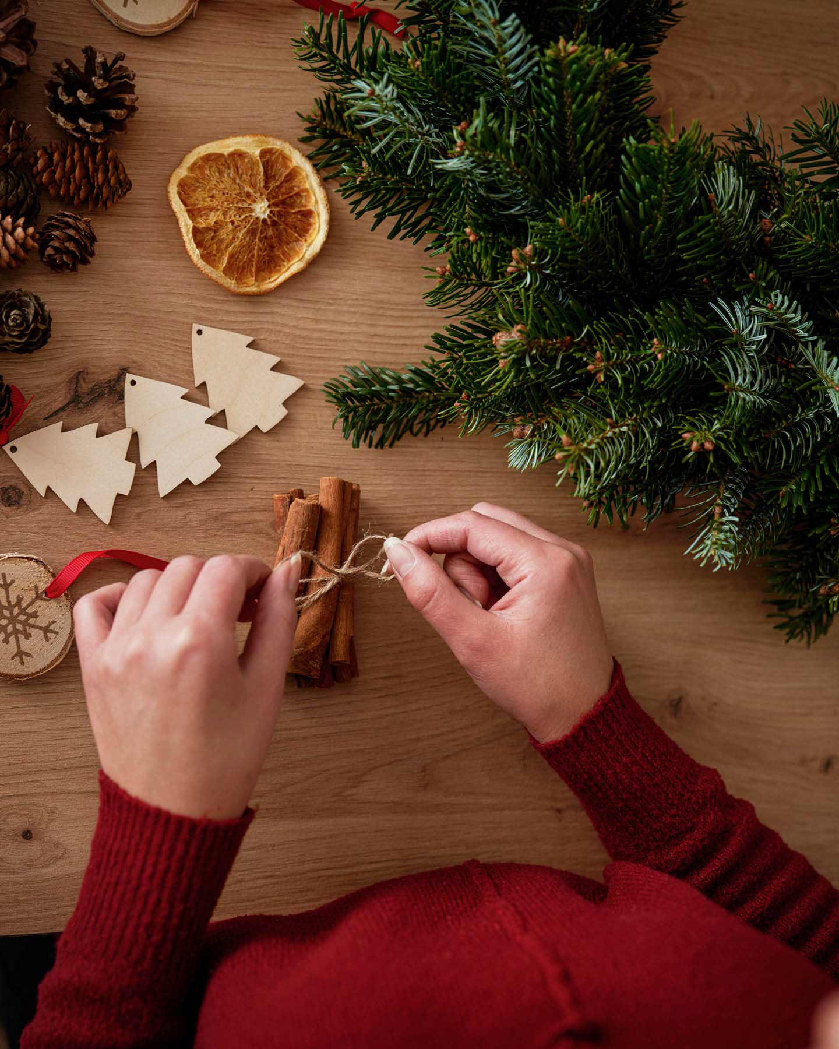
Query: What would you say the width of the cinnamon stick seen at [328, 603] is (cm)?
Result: 1cm
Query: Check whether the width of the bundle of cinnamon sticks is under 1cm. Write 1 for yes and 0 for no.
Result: 0
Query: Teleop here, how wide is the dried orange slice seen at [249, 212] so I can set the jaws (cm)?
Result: 6cm
